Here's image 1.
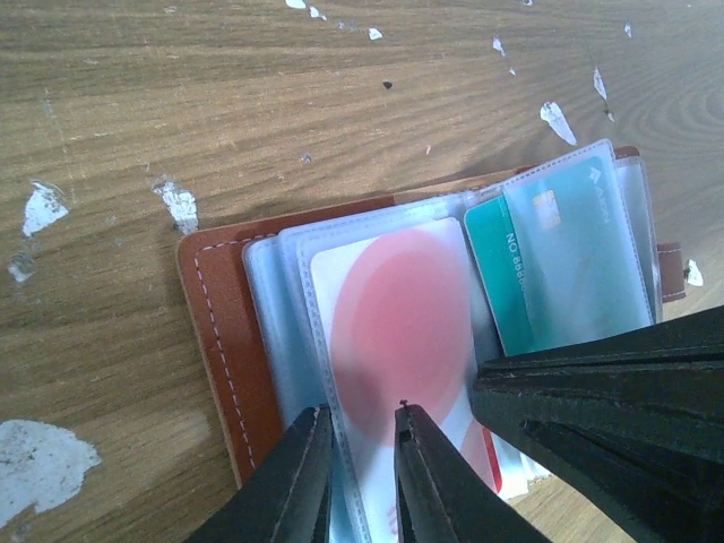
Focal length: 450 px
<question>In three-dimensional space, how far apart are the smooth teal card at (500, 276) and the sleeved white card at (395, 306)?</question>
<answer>About 3.9 centimeters</answer>
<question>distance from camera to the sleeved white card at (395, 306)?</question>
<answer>About 10.9 centimeters</answer>
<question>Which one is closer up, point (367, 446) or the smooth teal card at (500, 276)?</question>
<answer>Point (367, 446)</answer>
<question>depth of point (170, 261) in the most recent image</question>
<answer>About 9.2 centimeters</answer>
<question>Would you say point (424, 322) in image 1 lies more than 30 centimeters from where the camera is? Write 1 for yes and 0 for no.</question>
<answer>0</answer>
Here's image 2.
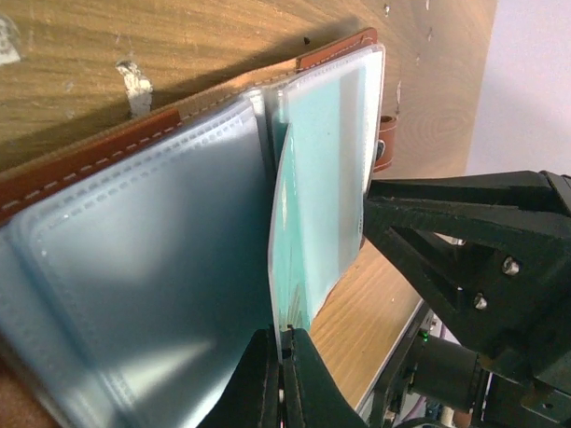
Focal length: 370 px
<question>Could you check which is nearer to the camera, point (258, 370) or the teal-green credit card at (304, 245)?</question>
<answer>Point (258, 370)</answer>
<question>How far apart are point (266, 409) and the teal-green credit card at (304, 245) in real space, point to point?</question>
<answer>About 6.7 centimeters</answer>
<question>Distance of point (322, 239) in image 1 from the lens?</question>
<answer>About 9.7 centimeters</answer>
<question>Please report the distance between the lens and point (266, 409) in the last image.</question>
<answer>About 6.1 centimeters</answer>
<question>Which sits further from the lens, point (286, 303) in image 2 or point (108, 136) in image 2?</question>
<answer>Point (286, 303) in image 2</answer>
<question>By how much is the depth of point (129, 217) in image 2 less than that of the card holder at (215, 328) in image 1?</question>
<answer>3.3 centimeters</answer>
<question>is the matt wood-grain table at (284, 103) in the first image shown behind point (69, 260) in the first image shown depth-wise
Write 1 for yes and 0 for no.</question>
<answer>1</answer>
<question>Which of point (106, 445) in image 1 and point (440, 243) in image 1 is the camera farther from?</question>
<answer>Point (440, 243) in image 1</answer>
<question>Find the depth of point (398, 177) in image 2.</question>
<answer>About 23.9 centimeters</answer>
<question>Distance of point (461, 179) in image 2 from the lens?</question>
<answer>About 17.2 centimeters</answer>
